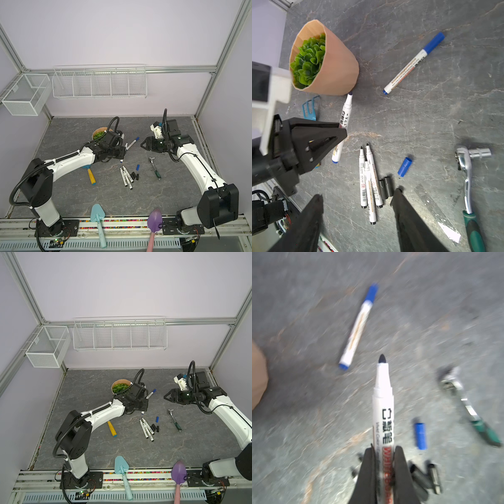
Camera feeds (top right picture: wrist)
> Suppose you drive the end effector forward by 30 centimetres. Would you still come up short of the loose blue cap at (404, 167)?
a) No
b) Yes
a
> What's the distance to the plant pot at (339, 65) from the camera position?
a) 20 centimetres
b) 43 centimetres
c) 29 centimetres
c
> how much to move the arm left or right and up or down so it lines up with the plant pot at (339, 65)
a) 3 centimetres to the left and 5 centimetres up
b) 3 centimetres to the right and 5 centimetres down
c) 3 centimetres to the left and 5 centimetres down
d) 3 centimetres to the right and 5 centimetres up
a
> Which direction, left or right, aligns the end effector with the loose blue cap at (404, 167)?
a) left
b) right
b
